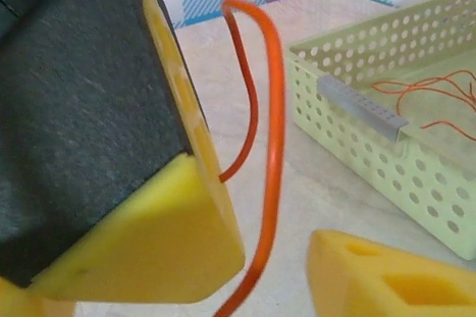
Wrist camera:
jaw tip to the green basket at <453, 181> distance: 217 mm
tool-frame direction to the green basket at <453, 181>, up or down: down
